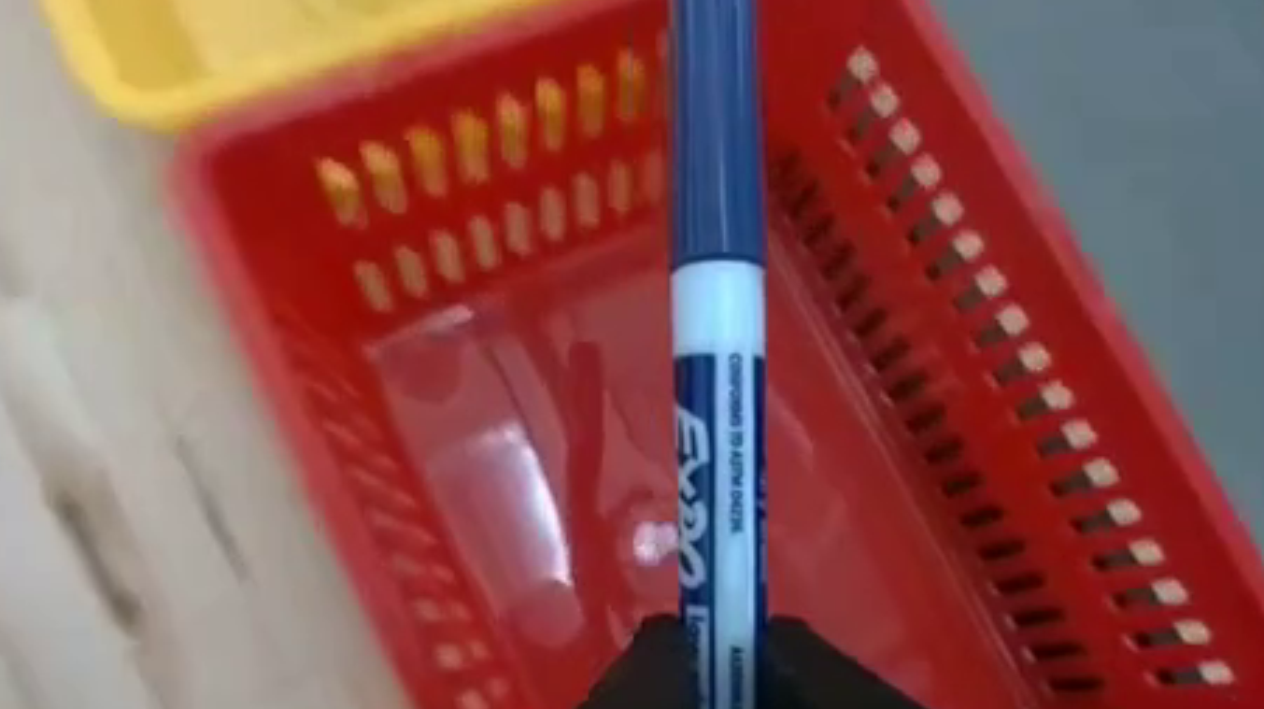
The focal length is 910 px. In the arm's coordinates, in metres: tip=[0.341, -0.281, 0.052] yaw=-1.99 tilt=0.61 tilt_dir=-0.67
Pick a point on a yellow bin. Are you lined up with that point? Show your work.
Yellow bin: at (225, 40)
Spot straight below the gripper: (633, 666)
Error right in the image ≈ -0.084 m
Error up in the image ≈ 0.122 m
Image right, in the arm's axes = (cos(yaw), sin(yaw)) = (cos(-1.99), sin(-1.99)) = (-0.407, -0.913)
Image up, in the arm's axes = (-sin(yaw), cos(yaw)) = (0.913, -0.407)
Move = error right * image right + error up * image up = -0.084 * (-0.407, -0.913) + 0.122 * (0.913, -0.407) = (0.146, 0.027) m
New position = tip + move = (0.341, -0.281) + (0.146, 0.027) = (0.487, -0.254) m
Length of the move = sqrt(0.146^2 + 0.027^2) = 0.148 m
Lined up (within 0.02 m)? 0.148 >= 0.02, so no
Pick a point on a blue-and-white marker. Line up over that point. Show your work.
Blue-and-white marker: at (718, 127)
Spot straight below the gripper: (633, 666)
Error right in the image ≈ -0.004 m
Error up in the image ≈ 0.058 m
Image right, in the arm's axes = (cos(yaw), sin(yaw)) = (cos(-1.99), sin(-1.99)) = (-0.407, -0.913)
Image up, in the arm's axes = (-sin(yaw), cos(yaw)) = (0.913, -0.407)
Move = error right * image right + error up * image up = -0.004 * (-0.407, -0.913) + 0.058 * (0.913, -0.407) = (0.055, -0.020) m
New position = tip + move = (0.341, -0.281) + (0.055, -0.020) = (0.396, -0.301) m
Length of the move = sqrt(0.055^2 + (-0.020)^2) = 0.059 m
Lined up before moving (within 0.02 m)? 0.059 >= 0.02, so no
